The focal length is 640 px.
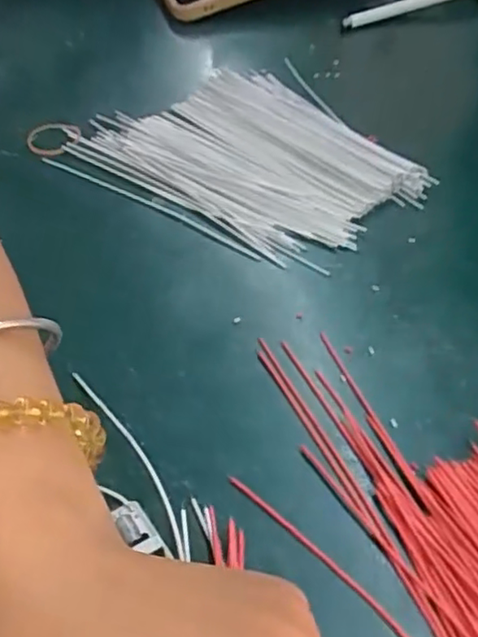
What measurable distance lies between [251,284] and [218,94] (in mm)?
165

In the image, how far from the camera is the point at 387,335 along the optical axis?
0.265 meters

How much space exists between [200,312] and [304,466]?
0.282ft

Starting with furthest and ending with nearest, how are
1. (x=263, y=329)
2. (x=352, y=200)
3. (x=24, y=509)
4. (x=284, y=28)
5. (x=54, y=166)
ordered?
(x=284, y=28) → (x=54, y=166) → (x=352, y=200) → (x=263, y=329) → (x=24, y=509)

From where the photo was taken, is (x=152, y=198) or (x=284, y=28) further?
(x=284, y=28)

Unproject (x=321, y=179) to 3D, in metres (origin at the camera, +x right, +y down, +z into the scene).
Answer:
(0.041, -0.070, 0.328)

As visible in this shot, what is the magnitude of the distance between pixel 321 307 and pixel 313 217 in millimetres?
57

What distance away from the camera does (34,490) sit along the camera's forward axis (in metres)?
0.164

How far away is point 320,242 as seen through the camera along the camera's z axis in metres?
0.302

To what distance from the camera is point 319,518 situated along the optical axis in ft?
0.701

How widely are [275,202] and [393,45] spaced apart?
186 millimetres

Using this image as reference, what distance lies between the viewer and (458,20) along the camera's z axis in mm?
437

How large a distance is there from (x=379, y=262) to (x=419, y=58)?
0.225 m

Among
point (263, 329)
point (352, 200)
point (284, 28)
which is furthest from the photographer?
point (284, 28)

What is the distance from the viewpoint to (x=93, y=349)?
271mm

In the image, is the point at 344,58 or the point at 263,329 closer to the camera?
the point at 263,329

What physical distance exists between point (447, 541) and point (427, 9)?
35.5 cm

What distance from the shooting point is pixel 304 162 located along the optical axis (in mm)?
342

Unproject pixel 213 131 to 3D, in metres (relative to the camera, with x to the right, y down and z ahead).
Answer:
(-0.015, -0.108, 0.374)

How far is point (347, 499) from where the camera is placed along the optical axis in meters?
0.217

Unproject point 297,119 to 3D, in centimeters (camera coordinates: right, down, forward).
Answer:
(3.3, -11.1, 36.4)

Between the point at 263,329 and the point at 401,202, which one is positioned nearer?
the point at 263,329

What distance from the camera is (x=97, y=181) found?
346 millimetres
